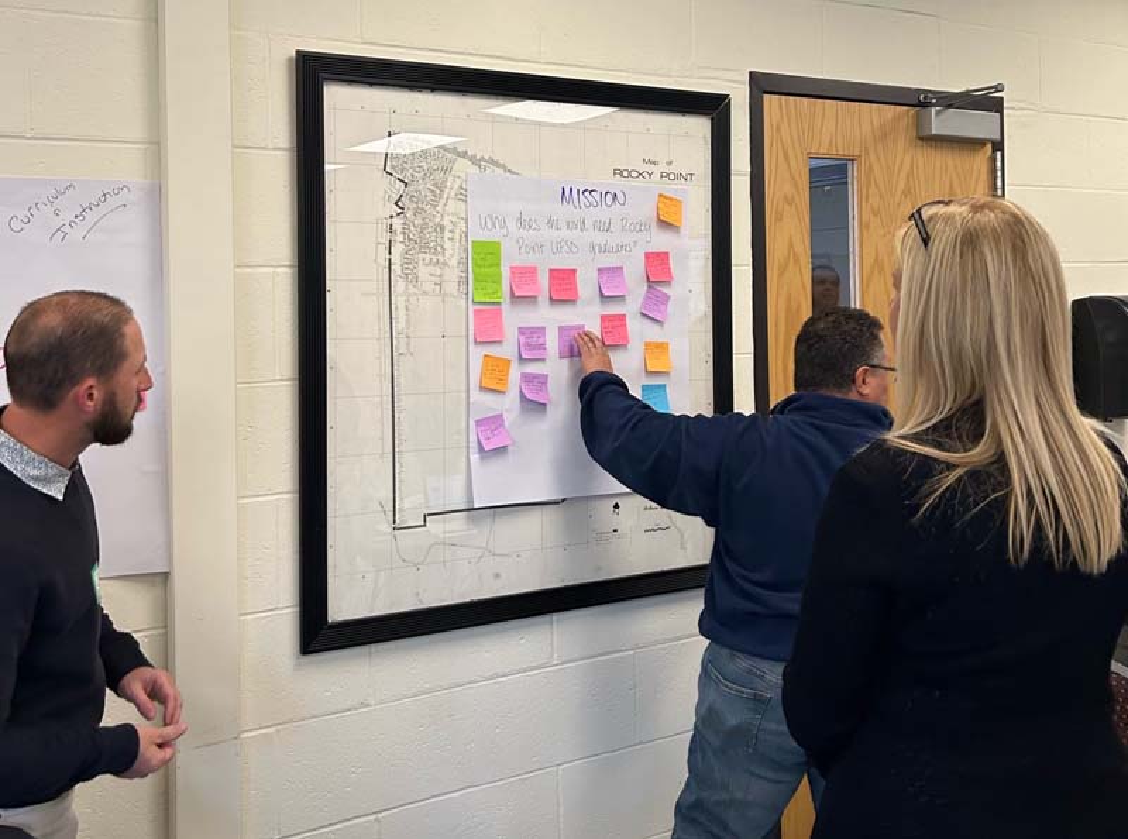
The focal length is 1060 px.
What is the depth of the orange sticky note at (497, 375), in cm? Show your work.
Edge pixels: (497, 355), (492, 391)
Actual size ≈ 7.4 cm
Apparent size = √((497 − 492)² + (391 − 355)²) = 36 px
Distance = focal length × actual size / apparent size = 1060 × 7.4 / 36 = 217.9 cm
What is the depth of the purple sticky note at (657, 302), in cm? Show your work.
Edge pixels: (662, 289), (651, 319)
Actual size ≈ 7.1 cm
Apparent size = √((662 − 651)² + (319 − 289)²) = 32 px
Distance = focal length × actual size / apparent size = 1060 × 7.1 / 32 = 235.2 cm
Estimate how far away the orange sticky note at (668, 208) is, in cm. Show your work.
Edge pixels: (670, 194), (670, 227)
Actual size ≈ 7.2 cm
Apparent size = 227 − 194 = 33 px
Distance = focal length × actual size / apparent size = 1060 × 7.2 / 33 = 231.3 cm
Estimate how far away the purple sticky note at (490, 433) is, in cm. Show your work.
Edge pixels: (487, 415), (497, 451)
Actual size ≈ 7.4 cm
Apparent size = √((497 − 487)² + (451 − 415)²) = 37 px
Distance = focal length × actual size / apparent size = 1060 × 7.4 / 37 = 212.0 cm
